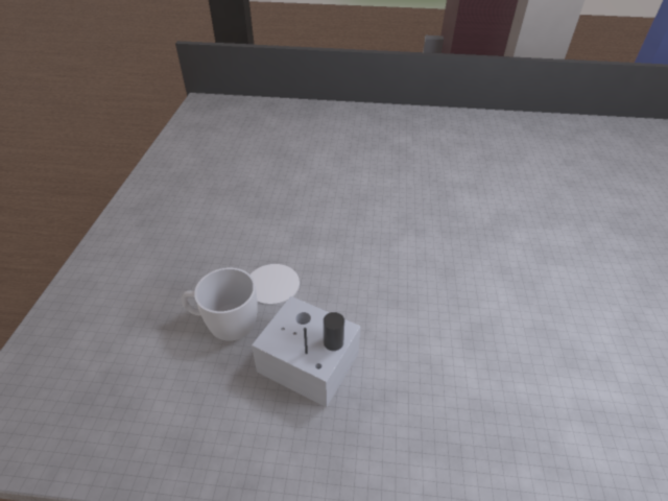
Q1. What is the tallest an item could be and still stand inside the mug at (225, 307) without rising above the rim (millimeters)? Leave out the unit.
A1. 79

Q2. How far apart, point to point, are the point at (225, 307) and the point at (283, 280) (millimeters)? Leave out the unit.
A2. 114

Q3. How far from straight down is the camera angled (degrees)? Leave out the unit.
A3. 46

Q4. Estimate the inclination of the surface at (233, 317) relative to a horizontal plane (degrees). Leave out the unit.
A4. 89

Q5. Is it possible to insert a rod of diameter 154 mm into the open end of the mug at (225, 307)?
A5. No.

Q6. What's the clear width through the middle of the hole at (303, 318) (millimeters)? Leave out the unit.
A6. 24

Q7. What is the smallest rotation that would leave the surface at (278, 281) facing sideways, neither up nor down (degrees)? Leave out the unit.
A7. 90

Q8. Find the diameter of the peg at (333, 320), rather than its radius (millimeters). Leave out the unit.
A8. 30

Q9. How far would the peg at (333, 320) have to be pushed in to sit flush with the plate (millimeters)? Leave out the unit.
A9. 51

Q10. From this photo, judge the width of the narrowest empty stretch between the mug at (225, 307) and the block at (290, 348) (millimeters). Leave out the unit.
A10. 45

